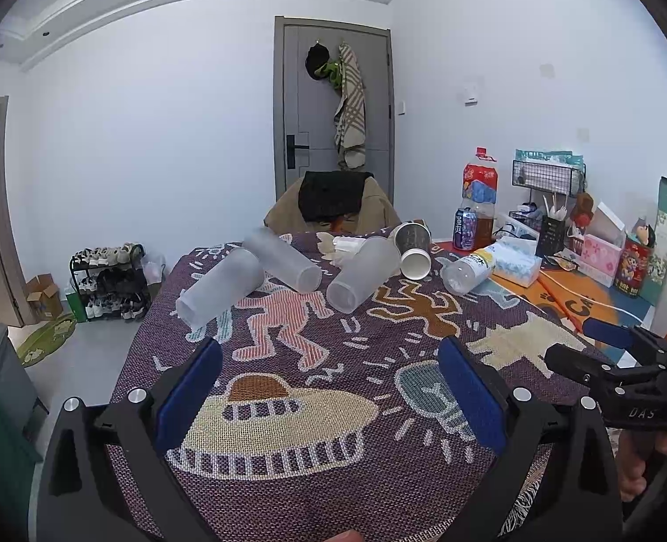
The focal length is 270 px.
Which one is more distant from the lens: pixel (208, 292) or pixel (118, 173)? pixel (118, 173)
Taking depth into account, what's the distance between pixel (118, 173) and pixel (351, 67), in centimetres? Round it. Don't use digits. one hundred seventy-seven centimetres
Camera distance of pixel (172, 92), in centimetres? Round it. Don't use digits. one hundred twenty-seven centimetres
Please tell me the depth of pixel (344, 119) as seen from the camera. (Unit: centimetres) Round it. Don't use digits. one hundred sixty centimetres
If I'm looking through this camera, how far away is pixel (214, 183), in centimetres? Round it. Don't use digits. one hundred sixty-three centimetres
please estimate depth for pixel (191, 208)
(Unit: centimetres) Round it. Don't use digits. one hundred sixty-four centimetres
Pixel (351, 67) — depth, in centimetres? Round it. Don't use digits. one hundred forty-five centimetres
